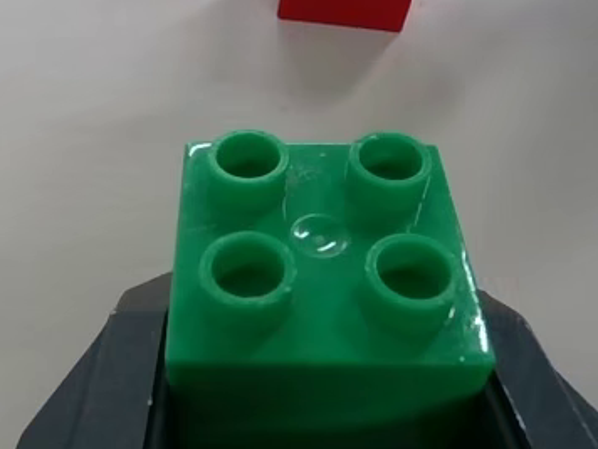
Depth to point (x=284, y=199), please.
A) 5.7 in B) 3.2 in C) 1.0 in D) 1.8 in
B
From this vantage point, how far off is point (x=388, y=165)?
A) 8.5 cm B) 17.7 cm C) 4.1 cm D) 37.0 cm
A
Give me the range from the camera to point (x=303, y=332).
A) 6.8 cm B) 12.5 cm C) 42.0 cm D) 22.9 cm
A
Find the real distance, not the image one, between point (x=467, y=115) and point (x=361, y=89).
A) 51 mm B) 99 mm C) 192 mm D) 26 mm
D
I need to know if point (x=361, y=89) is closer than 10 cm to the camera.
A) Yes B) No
B
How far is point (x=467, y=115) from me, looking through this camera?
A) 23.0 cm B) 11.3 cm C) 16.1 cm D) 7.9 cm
C
